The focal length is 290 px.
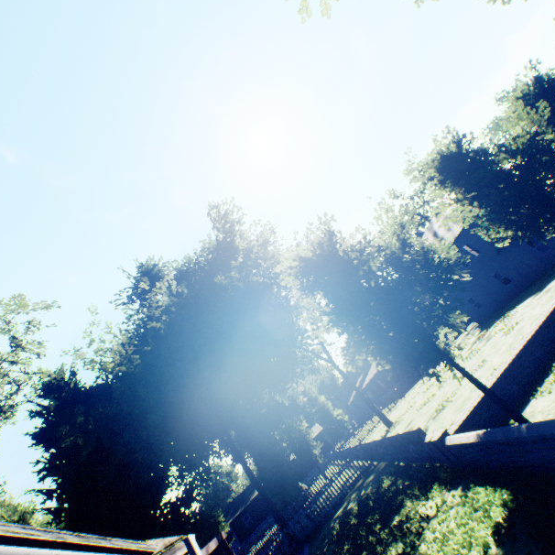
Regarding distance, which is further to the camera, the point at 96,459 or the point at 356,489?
the point at 96,459

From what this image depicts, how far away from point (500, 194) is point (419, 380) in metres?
31.5

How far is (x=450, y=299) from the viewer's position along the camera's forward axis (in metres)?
33.6

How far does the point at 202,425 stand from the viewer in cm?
2148

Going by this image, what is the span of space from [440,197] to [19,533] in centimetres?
1348

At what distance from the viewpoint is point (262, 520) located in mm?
47390

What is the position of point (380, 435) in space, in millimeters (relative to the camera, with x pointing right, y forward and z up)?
(8961, 25475, -13709)

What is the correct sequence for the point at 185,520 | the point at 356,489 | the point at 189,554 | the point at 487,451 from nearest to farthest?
the point at 189,554 < the point at 487,451 < the point at 356,489 < the point at 185,520

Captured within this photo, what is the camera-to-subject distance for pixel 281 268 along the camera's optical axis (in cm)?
869

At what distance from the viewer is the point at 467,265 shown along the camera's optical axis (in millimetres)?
29165

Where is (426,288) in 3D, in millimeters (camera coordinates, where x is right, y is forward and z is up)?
(3949, 7722, -300)

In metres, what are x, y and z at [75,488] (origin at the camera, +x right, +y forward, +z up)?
(-16.29, 24.04, -17.03)

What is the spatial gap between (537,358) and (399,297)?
5.58 meters

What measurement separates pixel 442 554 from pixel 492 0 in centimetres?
895

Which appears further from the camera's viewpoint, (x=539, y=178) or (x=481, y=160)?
(x=481, y=160)

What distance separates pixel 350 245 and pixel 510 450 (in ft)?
19.3

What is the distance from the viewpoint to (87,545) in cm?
274

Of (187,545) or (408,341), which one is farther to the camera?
(408,341)

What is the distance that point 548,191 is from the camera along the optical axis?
32.3 ft

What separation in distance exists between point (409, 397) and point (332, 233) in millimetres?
27851

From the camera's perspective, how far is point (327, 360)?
28.3 metres

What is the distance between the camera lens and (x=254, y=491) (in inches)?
1963

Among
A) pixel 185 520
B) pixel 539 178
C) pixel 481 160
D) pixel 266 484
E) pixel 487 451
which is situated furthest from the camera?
pixel 185 520
